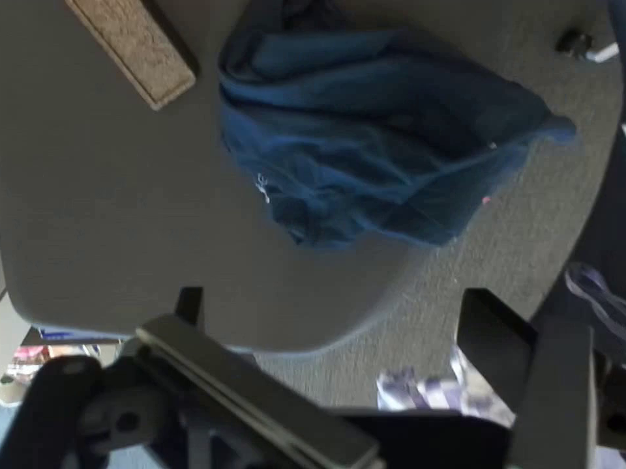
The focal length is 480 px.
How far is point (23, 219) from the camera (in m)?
0.529
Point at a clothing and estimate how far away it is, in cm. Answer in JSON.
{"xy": [379, 132], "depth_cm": 39.2}
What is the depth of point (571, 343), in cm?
11.7
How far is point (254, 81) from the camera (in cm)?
39.0
